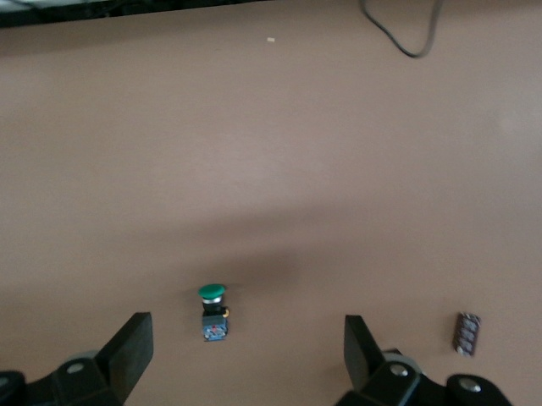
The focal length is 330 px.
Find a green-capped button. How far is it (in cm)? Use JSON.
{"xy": [209, 292], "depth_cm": 48.5}
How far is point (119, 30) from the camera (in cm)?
47.3
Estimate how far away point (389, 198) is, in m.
0.52
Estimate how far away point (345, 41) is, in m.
0.49
